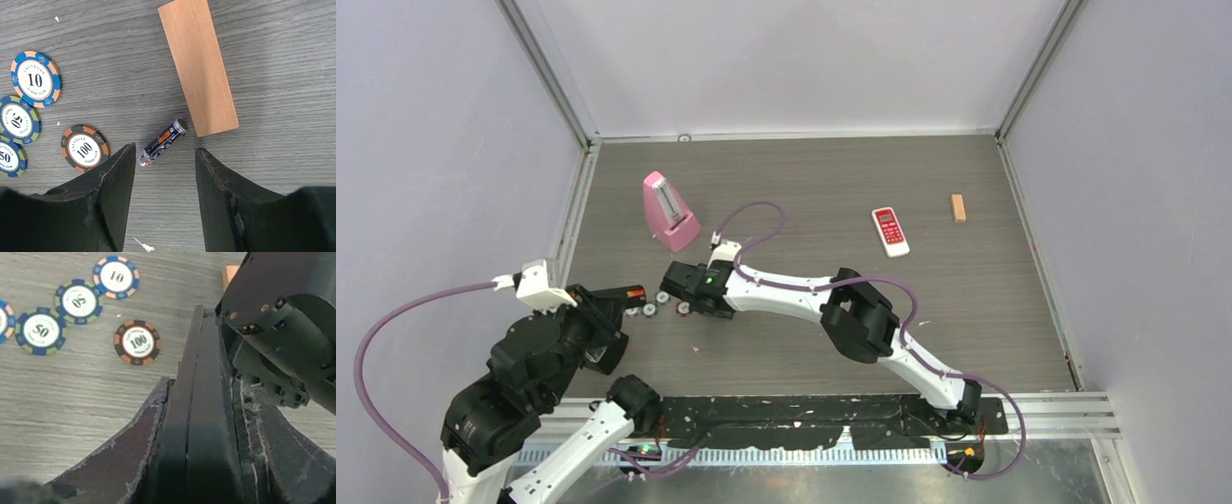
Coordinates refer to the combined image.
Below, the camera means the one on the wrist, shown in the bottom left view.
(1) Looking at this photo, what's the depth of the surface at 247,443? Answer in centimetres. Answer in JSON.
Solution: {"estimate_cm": 9.7}
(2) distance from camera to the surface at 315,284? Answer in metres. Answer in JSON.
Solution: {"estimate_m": 0.209}
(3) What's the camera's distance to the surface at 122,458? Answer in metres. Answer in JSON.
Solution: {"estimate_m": 0.092}
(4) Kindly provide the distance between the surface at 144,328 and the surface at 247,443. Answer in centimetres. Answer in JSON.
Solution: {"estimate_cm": 36.2}
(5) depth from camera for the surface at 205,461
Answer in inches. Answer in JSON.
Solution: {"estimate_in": 3.5}
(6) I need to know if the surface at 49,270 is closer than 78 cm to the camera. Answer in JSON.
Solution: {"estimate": true}
